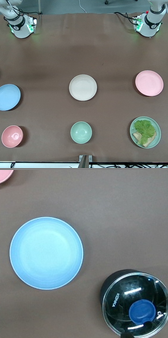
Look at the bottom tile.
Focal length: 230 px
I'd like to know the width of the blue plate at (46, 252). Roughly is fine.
20 cm
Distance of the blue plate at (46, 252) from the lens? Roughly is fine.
64 cm
